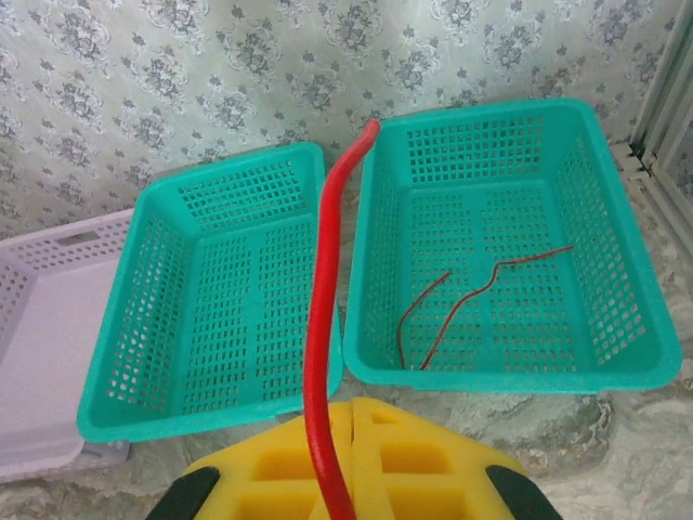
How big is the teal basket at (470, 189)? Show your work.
Actual size ~ 26.3 cm
Edges: (355, 243), (643, 247)
Size in pixels = sqrt((643 - 355)**2 + (247 - 243)**2) = 288 px
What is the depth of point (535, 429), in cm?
39.9
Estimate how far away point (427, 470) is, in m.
0.073
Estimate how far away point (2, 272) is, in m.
0.622
